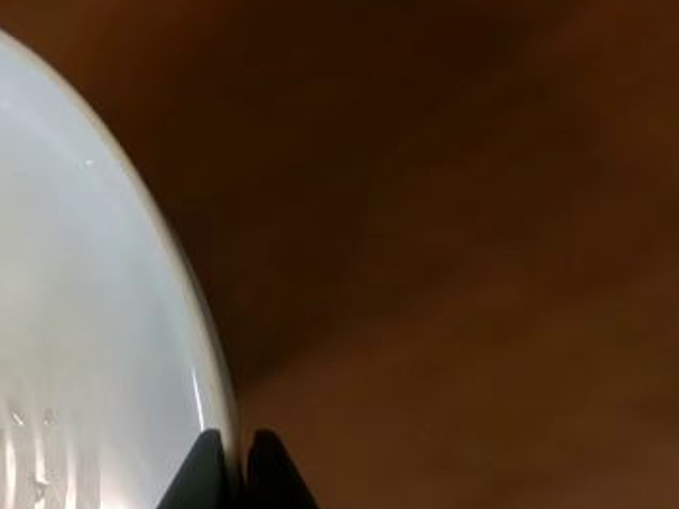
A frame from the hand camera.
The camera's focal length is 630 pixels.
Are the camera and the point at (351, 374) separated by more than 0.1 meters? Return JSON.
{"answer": true}
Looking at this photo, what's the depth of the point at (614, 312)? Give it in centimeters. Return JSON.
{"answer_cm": 16.4}
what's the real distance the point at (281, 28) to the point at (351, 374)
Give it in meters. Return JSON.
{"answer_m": 0.105}
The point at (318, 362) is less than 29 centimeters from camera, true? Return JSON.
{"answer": true}
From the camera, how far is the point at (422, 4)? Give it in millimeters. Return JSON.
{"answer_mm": 180}
